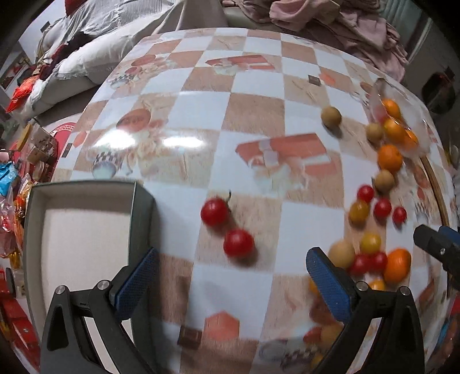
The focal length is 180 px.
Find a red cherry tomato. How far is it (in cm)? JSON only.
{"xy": [238, 242], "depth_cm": 12.6}
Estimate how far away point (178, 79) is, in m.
0.204
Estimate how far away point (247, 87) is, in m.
0.194
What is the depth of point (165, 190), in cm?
15.7
